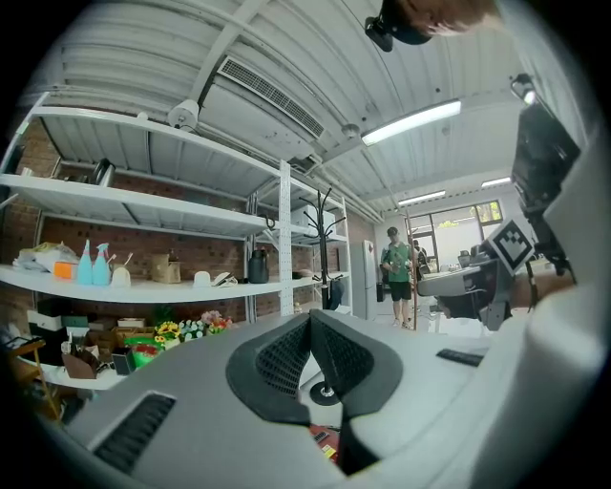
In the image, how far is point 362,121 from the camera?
1493mm

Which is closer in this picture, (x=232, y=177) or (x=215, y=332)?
(x=215, y=332)

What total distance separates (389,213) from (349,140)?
3956 mm

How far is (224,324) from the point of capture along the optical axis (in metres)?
0.82

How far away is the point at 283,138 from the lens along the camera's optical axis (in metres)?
1.45

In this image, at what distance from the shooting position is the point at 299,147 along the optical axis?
1600 millimetres

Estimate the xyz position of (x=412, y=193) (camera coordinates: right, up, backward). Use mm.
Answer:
(2996, 1487, -3513)

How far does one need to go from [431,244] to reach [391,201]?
2.16m

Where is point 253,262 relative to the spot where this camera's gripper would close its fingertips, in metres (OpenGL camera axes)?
(-0.367, -0.059, -0.786)

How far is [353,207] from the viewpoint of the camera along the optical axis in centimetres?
352.5

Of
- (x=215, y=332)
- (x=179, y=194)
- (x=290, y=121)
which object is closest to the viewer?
(x=215, y=332)

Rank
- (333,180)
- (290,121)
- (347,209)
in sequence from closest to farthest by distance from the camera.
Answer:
(290,121)
(333,180)
(347,209)

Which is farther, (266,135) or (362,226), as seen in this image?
(362,226)

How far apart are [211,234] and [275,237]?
1.905 feet

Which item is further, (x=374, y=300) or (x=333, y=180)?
(x=374, y=300)

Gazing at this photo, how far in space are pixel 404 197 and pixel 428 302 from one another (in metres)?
3.01

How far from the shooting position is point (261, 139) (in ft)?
4.67

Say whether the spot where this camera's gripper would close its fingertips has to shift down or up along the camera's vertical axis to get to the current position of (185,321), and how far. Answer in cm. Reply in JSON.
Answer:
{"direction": "down", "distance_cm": 44.5}

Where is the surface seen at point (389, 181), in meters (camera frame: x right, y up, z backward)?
(1.933, 1.505, -3.026)

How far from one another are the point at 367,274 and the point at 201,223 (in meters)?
2.40

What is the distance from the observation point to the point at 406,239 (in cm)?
455.5

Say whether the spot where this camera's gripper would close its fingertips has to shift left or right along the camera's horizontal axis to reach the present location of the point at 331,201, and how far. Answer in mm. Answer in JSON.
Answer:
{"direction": "right", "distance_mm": 254}

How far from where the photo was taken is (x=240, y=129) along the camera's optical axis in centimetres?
122.8

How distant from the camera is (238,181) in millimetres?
1135

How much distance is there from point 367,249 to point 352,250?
0.852ft

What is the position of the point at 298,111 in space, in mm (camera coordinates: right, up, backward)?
(-109, 1384, -1176)

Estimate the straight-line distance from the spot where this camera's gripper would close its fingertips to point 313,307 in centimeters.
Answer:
182.9
